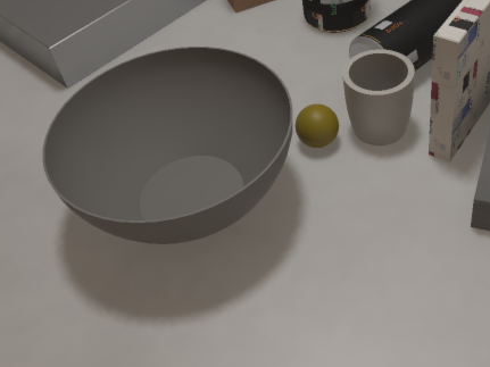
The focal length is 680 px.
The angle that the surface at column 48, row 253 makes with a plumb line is 90 degrees.
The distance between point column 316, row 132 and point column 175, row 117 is 12 cm.
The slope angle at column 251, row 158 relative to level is 46 degrees.
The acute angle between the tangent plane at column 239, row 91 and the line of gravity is 27 degrees.
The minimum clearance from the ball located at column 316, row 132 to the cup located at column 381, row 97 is 1 cm.
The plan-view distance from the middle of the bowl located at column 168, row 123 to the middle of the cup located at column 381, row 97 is 16 cm.
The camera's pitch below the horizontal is 47 degrees.
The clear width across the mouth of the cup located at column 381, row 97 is 5 cm.
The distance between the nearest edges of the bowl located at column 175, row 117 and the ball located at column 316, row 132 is 3 cm.
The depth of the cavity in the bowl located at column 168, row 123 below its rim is 7 cm.
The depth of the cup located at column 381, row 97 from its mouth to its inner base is 6 cm.
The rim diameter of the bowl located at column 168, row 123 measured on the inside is 17 cm.
